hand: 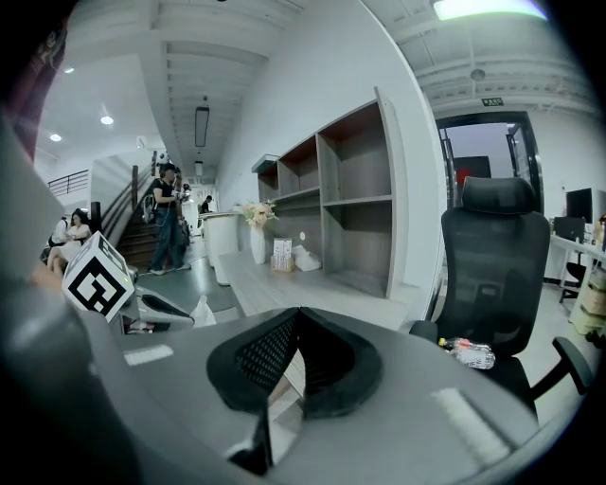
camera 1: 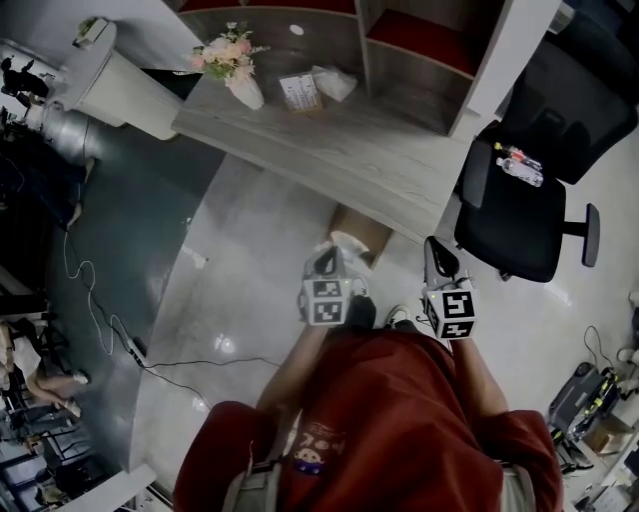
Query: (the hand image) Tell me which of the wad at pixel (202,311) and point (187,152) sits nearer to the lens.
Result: The wad at pixel (202,311).
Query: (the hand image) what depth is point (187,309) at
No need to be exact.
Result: ~0.90 meters.
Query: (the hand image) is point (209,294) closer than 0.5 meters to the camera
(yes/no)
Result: No.
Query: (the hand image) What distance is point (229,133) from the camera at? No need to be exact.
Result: ~2.08 meters.
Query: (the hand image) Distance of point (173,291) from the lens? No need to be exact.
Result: ~1.16 meters.
